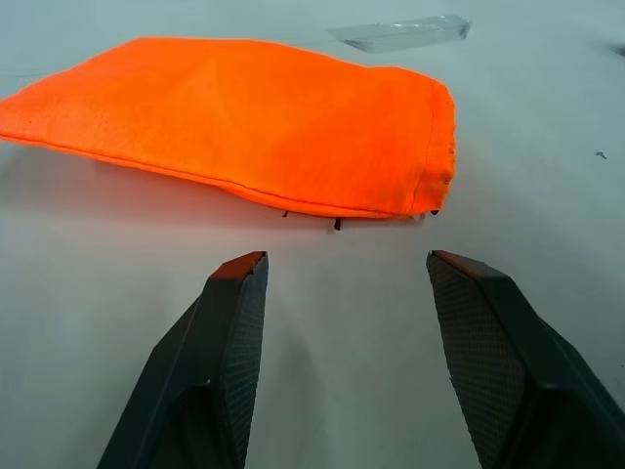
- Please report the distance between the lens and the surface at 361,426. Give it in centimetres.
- 11.2 cm
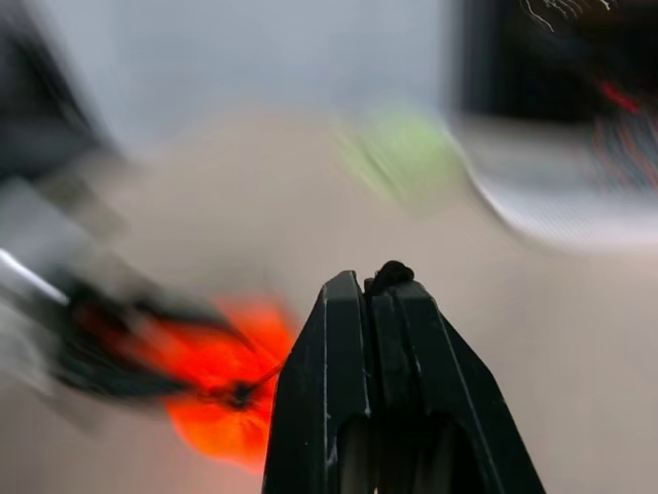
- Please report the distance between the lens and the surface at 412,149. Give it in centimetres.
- 48.9 cm
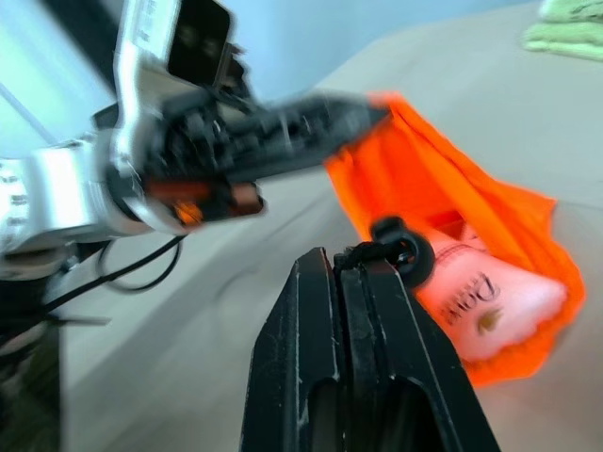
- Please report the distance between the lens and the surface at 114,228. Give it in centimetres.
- 20.9 cm
